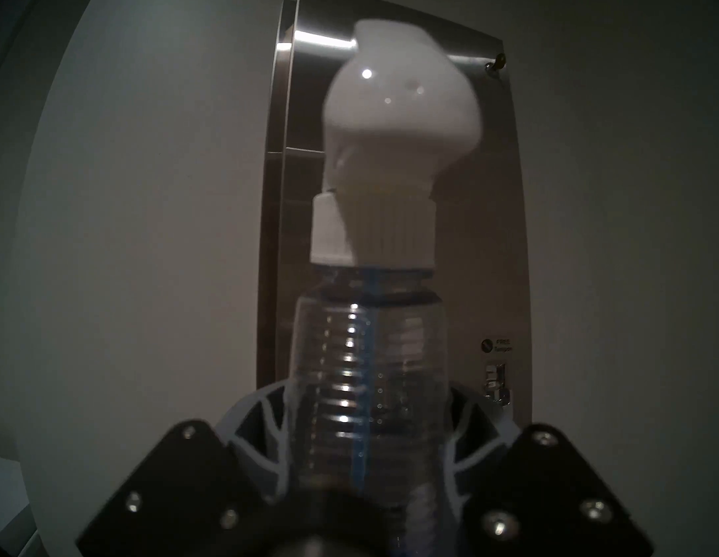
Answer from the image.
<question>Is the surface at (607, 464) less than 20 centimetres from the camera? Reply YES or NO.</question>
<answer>NO</answer>
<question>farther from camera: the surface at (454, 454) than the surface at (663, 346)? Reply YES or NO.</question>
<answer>NO</answer>
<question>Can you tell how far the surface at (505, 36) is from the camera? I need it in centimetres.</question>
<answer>51.3 centimetres</answer>
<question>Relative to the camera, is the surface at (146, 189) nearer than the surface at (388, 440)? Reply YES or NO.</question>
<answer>NO</answer>
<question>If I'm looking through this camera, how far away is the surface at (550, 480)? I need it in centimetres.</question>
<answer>6.0 centimetres</answer>
